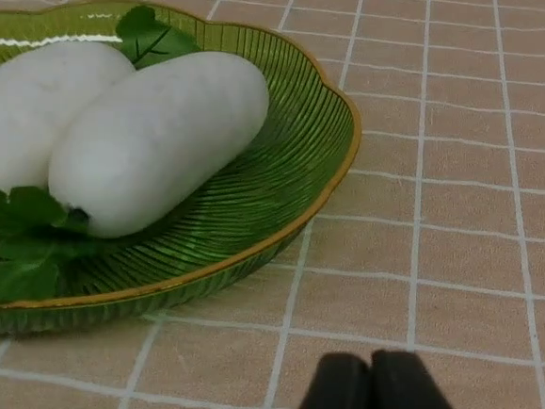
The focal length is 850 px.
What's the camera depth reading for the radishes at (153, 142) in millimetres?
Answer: 325 millimeters
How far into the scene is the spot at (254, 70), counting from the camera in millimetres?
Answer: 373 millimeters
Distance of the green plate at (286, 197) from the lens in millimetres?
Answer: 349 millimeters
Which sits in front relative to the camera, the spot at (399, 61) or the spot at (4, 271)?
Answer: the spot at (4, 271)
